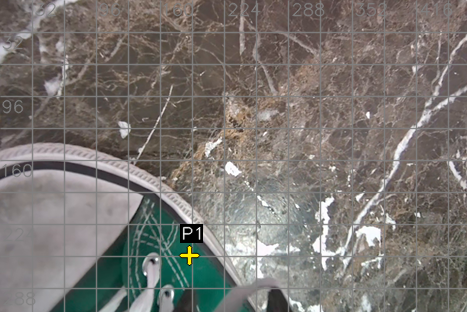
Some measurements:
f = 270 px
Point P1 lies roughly 4.5 cm from the fingertips.
